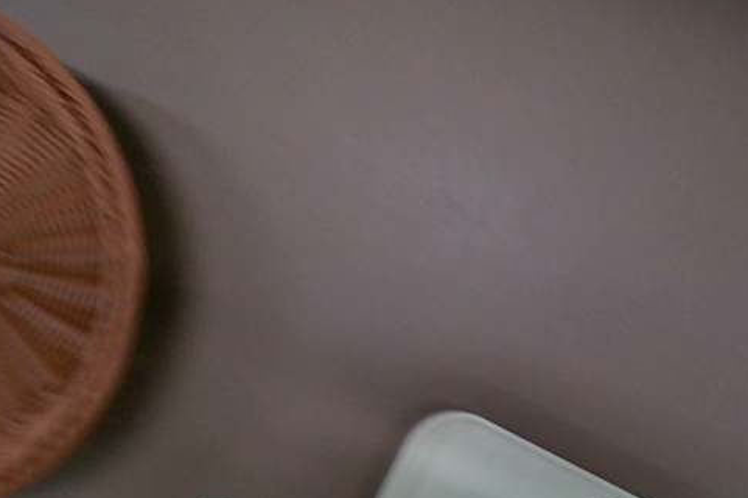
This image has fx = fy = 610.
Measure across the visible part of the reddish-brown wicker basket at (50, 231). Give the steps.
True size ≈ 22.1 cm
Opposite edges: (52, 58), (52, 467)
Apparent size = 467 - 58 = 409 px
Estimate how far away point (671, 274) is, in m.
0.35
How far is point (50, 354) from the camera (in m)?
0.37
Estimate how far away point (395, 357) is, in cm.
37.0
